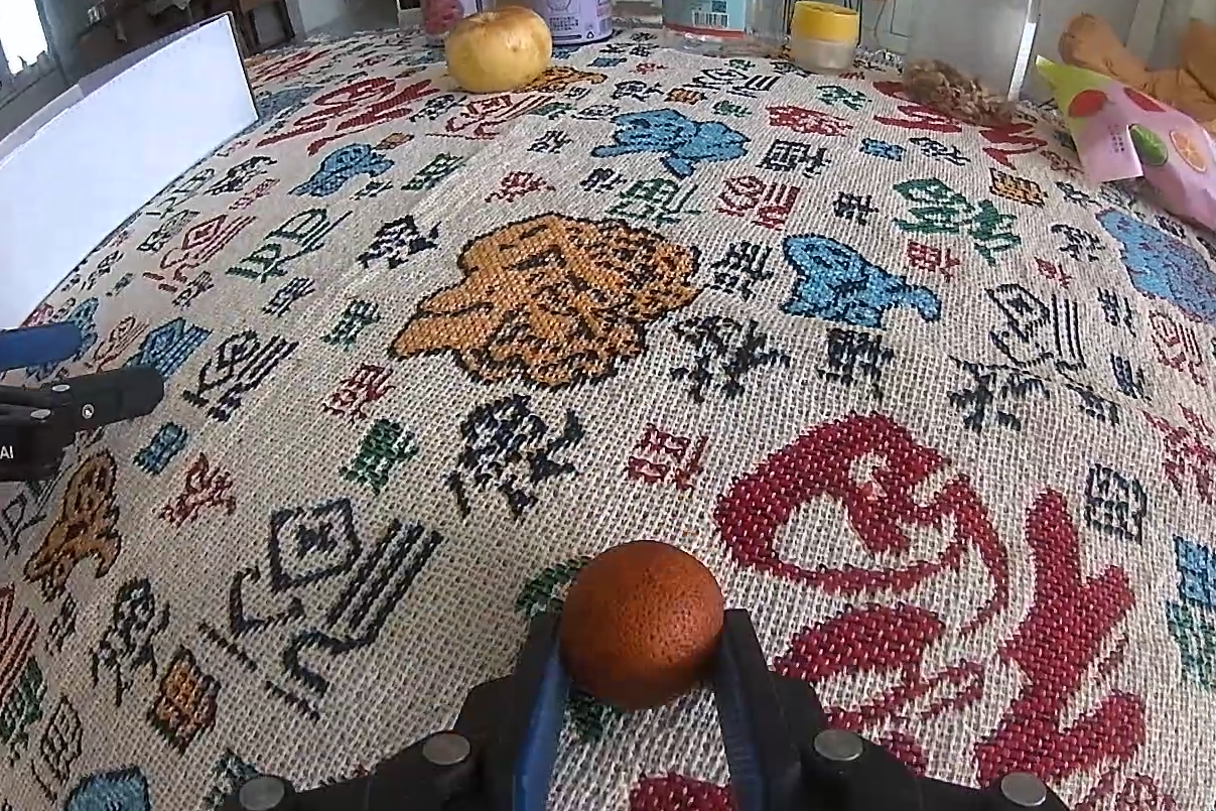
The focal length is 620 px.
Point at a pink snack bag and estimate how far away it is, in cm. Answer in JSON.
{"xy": [1110, 117], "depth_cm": 23.9}
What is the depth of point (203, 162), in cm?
32.8
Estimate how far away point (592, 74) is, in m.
0.338
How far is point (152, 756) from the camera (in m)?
0.107
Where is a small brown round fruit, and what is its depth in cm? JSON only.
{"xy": [640, 622], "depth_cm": 10.0}
